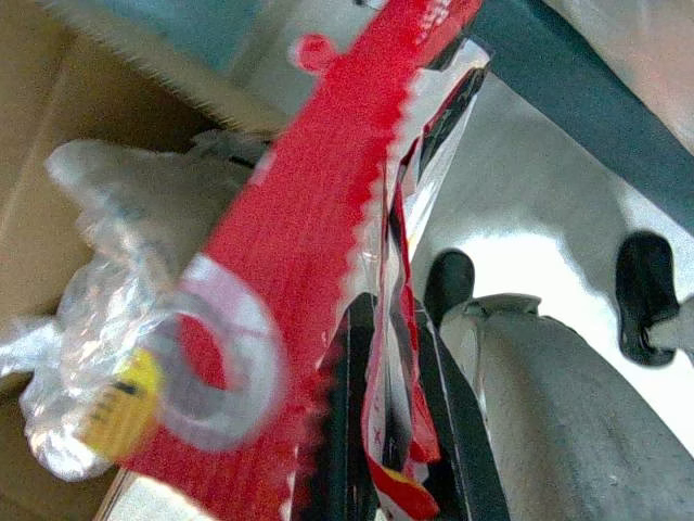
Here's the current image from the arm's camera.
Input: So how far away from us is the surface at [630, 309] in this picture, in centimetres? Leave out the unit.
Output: 60.1
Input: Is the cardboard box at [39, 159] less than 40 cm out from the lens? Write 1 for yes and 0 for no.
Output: 1
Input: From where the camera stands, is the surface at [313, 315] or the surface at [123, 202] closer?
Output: surface at [313, 315]
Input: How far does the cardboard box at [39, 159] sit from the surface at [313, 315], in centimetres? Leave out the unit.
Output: 32.9
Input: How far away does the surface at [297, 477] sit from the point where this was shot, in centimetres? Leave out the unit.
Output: 6.5
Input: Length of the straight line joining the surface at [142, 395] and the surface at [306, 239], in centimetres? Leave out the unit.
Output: 4.2
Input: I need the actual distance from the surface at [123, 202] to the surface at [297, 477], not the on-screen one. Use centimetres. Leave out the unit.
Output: 34.6
